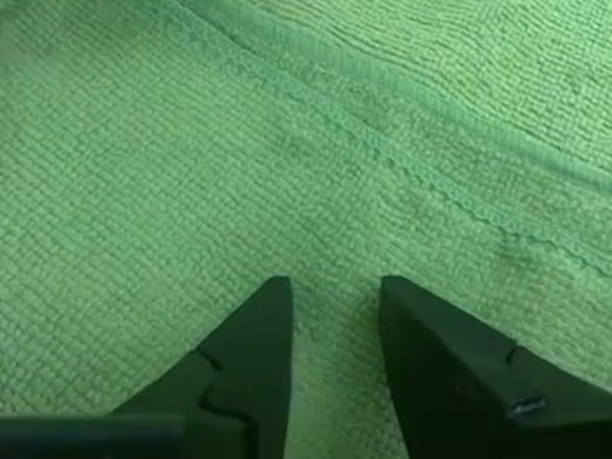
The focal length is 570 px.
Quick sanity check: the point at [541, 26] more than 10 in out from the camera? No
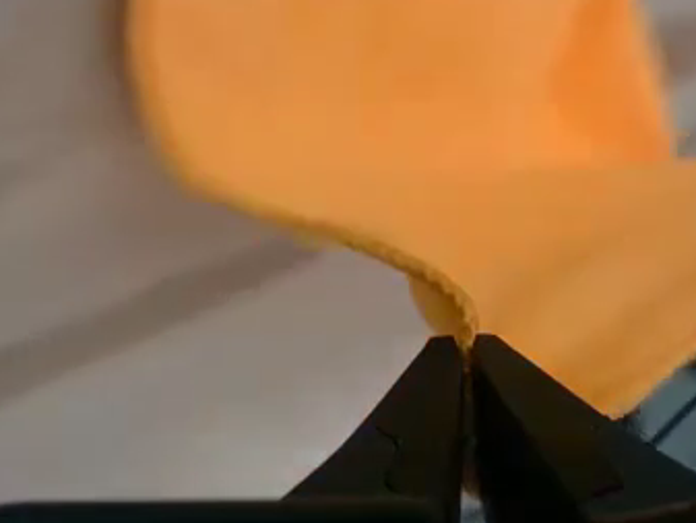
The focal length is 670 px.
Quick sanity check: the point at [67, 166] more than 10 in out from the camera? No
